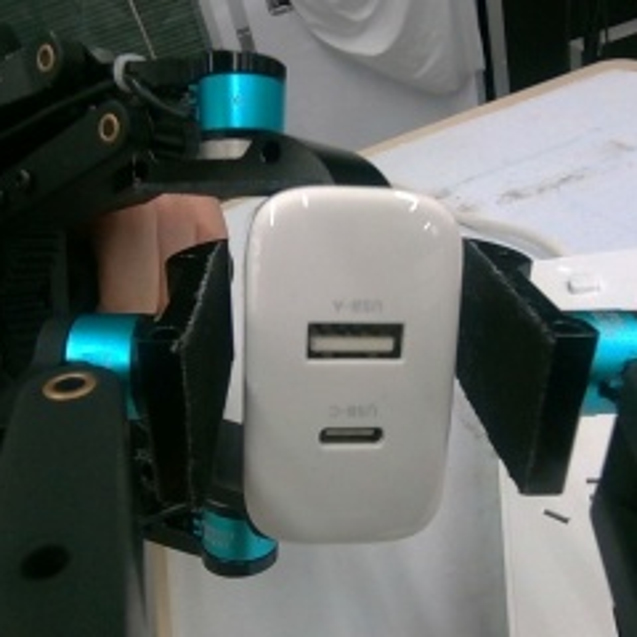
longest extent of the charger	2.2 inches
width of the charger in scene	1.3 inches
the charger depth	3.4 inches
